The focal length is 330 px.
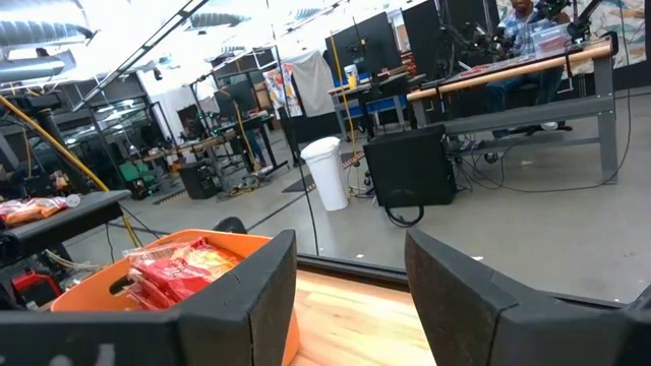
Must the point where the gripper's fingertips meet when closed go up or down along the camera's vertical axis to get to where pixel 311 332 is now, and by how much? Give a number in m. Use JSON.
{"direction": "down", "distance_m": 0.156}

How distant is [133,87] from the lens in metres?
4.810

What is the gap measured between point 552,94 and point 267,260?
9.779 ft

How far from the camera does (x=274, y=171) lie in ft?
14.919

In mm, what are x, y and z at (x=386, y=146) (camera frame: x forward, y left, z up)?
(2283, -439, 261)

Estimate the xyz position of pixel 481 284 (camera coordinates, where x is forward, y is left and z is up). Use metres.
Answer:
(0.068, -0.033, -0.021)

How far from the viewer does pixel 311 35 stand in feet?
15.228

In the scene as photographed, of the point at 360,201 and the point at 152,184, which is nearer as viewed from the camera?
the point at 360,201

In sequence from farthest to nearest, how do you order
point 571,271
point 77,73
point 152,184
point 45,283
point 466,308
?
1. point 152,184
2. point 77,73
3. point 45,283
4. point 571,271
5. point 466,308

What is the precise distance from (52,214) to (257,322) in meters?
1.141

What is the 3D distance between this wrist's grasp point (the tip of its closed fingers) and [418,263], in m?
0.024

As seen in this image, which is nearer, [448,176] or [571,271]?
[571,271]

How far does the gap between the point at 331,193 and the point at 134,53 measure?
339.7cm

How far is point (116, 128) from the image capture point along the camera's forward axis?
4732mm

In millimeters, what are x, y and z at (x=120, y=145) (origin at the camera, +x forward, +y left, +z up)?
(4734, 2931, 561)

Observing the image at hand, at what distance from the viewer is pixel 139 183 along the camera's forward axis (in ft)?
16.117

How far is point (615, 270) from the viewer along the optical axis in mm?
1341

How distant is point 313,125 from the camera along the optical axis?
4.406 meters

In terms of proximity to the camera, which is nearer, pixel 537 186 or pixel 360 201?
pixel 537 186

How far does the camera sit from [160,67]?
4.901m

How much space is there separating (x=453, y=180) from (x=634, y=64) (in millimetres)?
2518

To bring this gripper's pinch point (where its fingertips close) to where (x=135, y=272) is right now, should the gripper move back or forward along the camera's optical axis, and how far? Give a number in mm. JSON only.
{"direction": "forward", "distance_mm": 289}

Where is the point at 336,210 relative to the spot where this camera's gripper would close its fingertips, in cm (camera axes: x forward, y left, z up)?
(269.6, -10.4, -20.6)

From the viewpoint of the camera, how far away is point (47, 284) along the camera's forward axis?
258.9 centimetres

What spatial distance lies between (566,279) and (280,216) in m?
2.214

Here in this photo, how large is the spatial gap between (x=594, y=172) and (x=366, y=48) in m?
1.912

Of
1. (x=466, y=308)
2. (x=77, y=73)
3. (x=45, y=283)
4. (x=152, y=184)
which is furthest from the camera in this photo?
(x=152, y=184)
